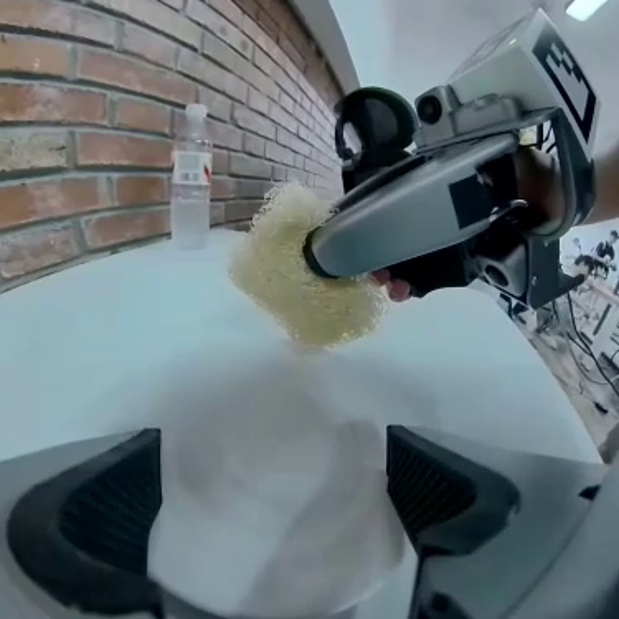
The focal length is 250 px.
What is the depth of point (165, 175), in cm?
39.4
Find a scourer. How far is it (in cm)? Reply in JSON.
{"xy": [306, 279], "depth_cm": 11.1}
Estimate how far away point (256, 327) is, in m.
0.216
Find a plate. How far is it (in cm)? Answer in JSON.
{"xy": [271, 542], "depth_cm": 7.8}
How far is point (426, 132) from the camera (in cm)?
12.2
